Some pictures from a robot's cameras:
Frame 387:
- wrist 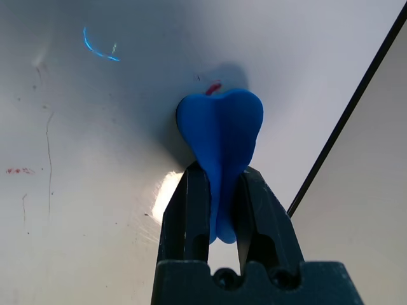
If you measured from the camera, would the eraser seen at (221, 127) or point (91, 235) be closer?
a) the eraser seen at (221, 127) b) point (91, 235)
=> a)
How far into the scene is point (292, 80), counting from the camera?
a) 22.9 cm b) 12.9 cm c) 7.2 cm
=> b)
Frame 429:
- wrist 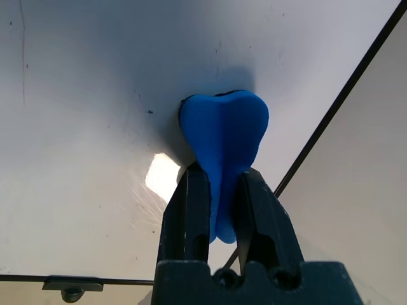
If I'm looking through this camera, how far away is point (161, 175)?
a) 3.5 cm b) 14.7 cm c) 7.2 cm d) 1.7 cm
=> b)
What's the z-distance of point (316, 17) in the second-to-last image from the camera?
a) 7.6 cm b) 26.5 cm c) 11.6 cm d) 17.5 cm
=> c)
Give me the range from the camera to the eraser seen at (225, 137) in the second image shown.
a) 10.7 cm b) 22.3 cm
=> a)
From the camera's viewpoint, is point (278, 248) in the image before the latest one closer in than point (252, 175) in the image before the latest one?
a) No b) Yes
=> b)
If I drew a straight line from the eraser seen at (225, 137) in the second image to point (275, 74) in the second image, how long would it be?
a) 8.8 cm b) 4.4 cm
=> b)
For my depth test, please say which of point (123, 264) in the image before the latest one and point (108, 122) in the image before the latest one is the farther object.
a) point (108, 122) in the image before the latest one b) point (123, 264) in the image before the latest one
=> b)
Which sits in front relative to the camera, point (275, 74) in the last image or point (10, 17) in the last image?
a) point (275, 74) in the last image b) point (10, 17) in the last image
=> b)
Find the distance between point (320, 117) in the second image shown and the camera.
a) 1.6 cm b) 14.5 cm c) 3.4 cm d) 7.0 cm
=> b)
